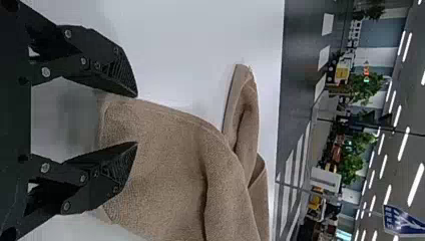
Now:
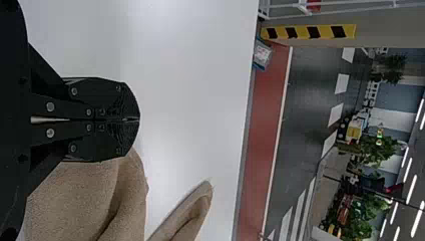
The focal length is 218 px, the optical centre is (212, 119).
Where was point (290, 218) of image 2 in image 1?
[292, 161]
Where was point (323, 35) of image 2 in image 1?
out of view
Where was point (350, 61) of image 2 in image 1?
[334, 0]
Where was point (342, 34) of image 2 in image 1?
out of view
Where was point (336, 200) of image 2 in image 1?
[329, 141]
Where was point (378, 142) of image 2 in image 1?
[365, 79]
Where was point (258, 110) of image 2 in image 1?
hidden
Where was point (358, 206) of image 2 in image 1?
[349, 144]
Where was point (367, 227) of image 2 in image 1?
[358, 160]
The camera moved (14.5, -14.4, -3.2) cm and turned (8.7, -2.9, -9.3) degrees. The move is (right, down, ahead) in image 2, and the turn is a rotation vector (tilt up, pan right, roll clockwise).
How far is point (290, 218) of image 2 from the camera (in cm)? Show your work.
In image 1: (292, 161)
Lens distortion: small
Corrected for the turn = (292, 161) rotated by (-8.7, 2.9, 9.3) degrees = (298, 212)
Disparity in x = 298 − 290 = 8 px, too small to triangulate
Depth by eye ≈ 468.7 cm
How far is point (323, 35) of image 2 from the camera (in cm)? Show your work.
In image 1: out of view, so can't triangulate
Depth by eye ≈ 178.6 cm
